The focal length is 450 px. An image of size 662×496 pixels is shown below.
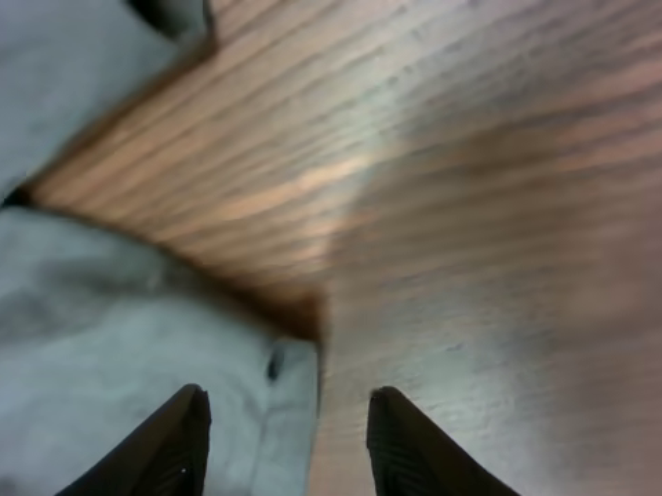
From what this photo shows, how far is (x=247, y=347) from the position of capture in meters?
0.18

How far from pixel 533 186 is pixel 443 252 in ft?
0.11

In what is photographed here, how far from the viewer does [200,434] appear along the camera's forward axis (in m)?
0.09

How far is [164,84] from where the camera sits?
0.16m

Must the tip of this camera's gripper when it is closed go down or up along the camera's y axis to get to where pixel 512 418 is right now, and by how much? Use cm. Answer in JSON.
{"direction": "down", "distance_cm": 2.6}

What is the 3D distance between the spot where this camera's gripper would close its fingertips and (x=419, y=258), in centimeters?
7.8

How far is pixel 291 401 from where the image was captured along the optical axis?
0.18m

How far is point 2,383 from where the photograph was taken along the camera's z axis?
21.4cm

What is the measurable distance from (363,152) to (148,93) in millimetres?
82

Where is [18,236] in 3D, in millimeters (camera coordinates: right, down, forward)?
(-141, -5, 188)

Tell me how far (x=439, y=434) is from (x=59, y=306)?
18.1cm

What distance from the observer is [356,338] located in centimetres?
16.8

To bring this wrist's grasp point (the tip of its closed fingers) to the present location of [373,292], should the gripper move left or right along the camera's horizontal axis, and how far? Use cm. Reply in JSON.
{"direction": "right", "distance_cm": 2.4}

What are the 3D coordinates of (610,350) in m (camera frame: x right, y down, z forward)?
(0.088, 0.033, 0.150)

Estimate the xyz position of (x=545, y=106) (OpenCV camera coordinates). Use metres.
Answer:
(0.061, -0.041, 0.134)

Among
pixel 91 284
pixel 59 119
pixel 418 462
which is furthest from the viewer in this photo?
pixel 91 284

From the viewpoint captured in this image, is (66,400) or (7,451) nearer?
(66,400)

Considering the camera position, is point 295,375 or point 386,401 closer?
point 386,401

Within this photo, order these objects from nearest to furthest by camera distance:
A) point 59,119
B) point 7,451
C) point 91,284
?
point 59,119 < point 91,284 < point 7,451

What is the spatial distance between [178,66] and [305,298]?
9.5cm

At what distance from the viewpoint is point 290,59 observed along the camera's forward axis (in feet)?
0.47

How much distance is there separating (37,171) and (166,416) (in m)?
0.15

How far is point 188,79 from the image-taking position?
154 millimetres

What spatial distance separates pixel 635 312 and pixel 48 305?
8.85 inches

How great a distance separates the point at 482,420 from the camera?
0.17 m

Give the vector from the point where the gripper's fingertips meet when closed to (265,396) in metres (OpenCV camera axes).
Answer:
(-0.018, 0.028, 0.091)

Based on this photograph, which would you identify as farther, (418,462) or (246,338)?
(246,338)
